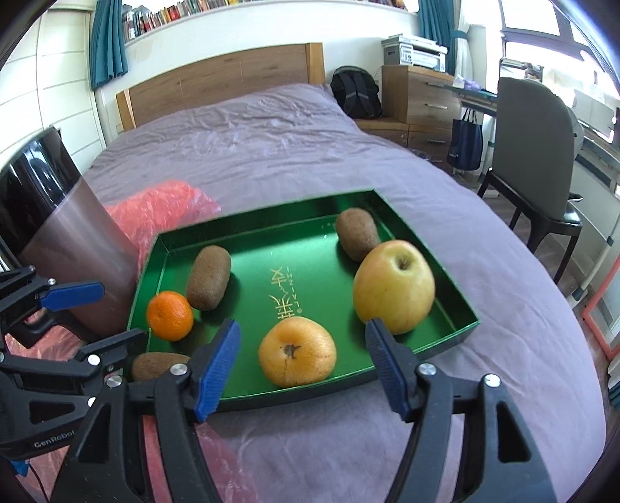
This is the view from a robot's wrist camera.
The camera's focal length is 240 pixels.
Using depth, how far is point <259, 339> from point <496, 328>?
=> roughly 217 mm
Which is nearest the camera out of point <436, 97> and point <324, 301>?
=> point <324, 301>
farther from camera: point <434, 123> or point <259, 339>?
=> point <434, 123>
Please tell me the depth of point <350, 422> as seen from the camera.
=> roughly 130 mm
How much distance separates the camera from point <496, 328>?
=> roughly 158 mm
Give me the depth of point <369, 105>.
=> roughly 1297 mm
